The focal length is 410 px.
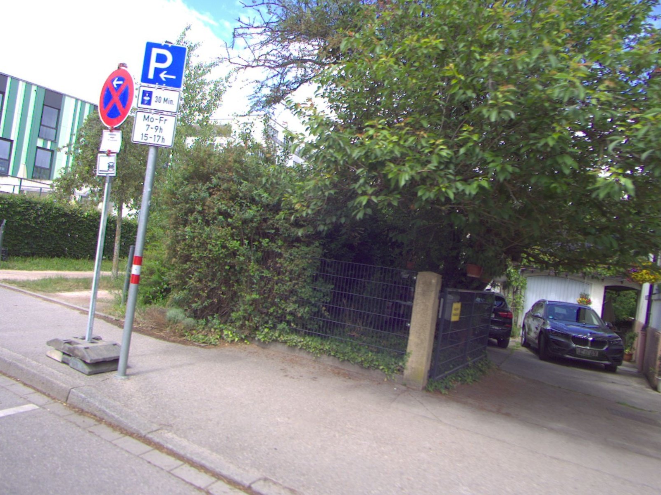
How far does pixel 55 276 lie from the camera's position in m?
10.6

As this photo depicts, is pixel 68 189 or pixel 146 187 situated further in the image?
pixel 146 187

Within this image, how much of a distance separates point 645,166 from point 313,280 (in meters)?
4.10

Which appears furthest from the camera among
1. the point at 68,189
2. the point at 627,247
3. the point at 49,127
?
the point at 49,127

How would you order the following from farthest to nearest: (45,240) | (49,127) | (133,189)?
(49,127) > (45,240) > (133,189)

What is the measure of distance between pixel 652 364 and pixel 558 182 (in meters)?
8.65

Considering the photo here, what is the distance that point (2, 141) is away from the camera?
34.0m

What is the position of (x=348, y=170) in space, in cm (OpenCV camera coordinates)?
(19, -81, 451)

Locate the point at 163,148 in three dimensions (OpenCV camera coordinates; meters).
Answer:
(-1.61, -0.92, 3.99)

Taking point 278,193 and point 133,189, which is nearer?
point 278,193

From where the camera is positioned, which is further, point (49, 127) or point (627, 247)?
point (49, 127)

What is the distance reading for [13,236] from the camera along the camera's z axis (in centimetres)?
1206

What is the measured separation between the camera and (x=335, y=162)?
416 cm

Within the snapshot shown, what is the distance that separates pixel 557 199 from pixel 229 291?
4530 millimetres

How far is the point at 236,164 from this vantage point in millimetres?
5883

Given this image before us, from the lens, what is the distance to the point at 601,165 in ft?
11.4

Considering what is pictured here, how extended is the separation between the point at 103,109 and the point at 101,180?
6.13 metres

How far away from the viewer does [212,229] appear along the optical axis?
19.4 feet

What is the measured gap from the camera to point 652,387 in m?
8.56

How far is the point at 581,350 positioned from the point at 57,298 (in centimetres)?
1156

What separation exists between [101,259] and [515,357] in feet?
45.9

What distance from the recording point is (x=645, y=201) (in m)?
3.59

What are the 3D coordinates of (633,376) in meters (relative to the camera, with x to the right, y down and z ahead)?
(7.38, 3.04, 9.70)
